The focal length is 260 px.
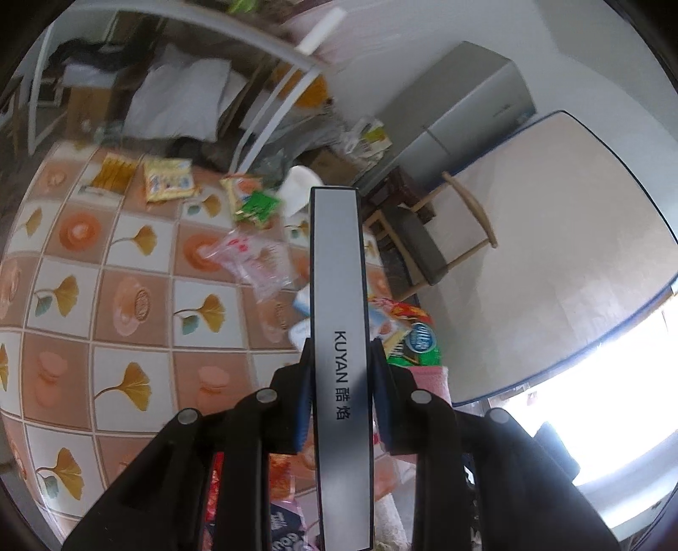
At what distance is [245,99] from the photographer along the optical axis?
114.1cm

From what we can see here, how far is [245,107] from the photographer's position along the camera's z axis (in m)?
1.178

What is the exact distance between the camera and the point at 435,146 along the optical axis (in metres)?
1.543

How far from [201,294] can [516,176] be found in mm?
1798

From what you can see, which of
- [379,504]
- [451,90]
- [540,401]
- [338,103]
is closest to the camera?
[379,504]

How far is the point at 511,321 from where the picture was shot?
3.919ft

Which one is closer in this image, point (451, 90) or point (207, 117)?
point (207, 117)

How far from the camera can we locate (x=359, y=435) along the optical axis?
8.7cm

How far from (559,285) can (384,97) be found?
6.063ft

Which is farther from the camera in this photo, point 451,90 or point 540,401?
point 540,401

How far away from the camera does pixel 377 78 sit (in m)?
1.535

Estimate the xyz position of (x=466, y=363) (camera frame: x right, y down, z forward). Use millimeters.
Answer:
(735, 452, 1340)

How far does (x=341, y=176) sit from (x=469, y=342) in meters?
1.241

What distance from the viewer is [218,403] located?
0.246m

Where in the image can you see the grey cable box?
(339, 339)

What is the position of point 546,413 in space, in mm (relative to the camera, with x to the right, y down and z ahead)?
(2753, 1713, 2324)

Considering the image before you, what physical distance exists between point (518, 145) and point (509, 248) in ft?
2.616

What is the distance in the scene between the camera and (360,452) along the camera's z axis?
8.4 centimetres
